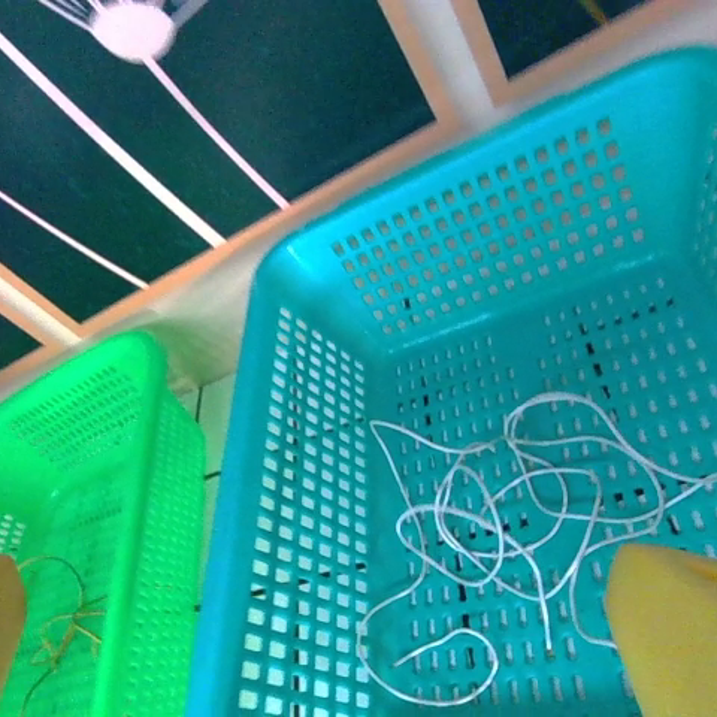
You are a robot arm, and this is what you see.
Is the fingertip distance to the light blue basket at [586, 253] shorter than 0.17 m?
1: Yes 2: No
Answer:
2
